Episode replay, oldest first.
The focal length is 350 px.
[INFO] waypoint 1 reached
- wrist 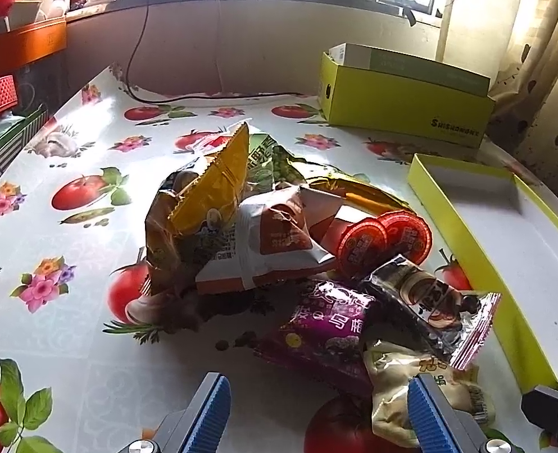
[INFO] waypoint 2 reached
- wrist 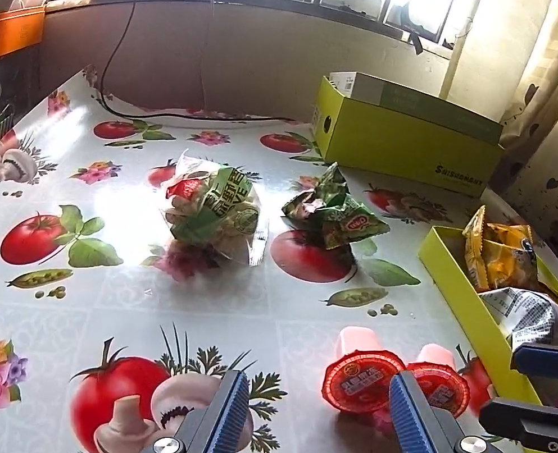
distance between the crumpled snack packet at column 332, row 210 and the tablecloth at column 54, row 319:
23.1 centimeters
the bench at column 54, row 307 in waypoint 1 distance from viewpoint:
20.6 centimeters
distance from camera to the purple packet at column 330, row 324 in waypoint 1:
16.8 centimeters
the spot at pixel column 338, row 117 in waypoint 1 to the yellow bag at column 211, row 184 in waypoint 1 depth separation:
30.9 centimeters
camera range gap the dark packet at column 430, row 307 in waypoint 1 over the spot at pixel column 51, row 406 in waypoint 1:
4.8 centimeters
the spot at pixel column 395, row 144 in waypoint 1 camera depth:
47.3 centimeters
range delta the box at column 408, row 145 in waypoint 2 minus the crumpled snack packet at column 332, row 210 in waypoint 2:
15.7 centimeters
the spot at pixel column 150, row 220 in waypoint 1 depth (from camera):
21.1 centimeters
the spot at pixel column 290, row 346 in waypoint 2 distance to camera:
20.7 centimeters
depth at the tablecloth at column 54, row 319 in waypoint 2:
18.9 centimeters
